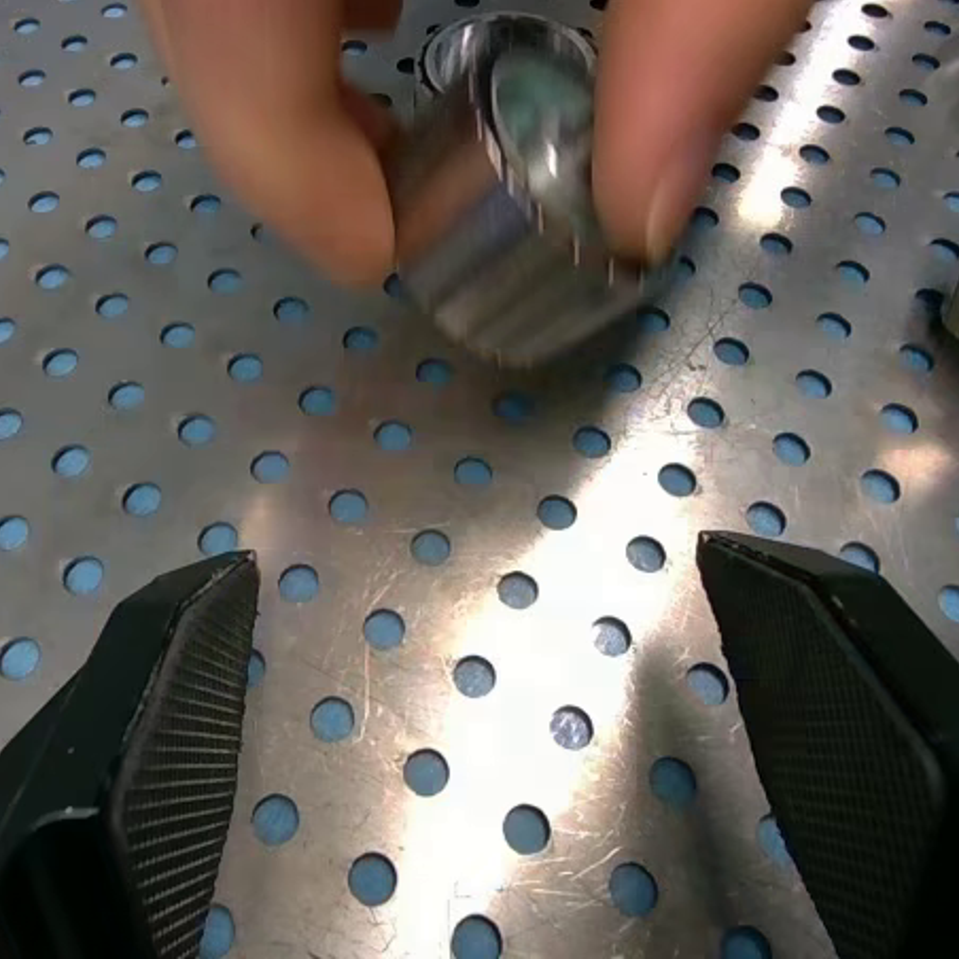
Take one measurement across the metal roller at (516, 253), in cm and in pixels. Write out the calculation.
Actual size ~ 4.3 cm
Edge pixels: (468, 71), (545, 360)
Size in the image = sqrt((545 - 468)**2 + (360 - 71)**2) = 299 px
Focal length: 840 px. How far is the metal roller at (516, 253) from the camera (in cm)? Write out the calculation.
Depth = focal length * actual size / size in the image = 840 * 4.3 / 299 = 12.1 cm
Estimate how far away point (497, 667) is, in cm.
12.6
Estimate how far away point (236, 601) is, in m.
0.102
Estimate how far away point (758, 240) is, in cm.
16.8
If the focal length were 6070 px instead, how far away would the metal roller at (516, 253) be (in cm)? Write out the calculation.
Depth = focal length * actual size / size in the image = 6070 * 4.3 / 299 = 87.3 cm
